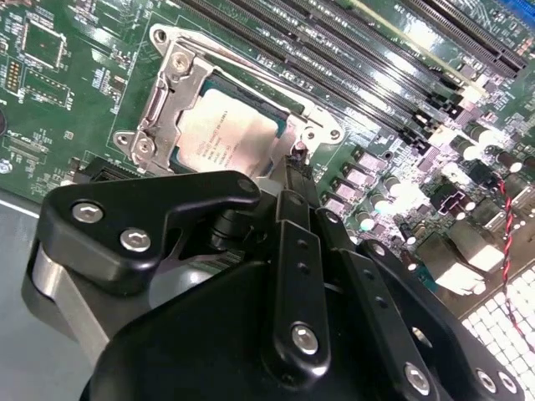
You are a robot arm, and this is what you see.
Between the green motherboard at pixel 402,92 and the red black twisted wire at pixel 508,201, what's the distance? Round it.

0.08m or so.

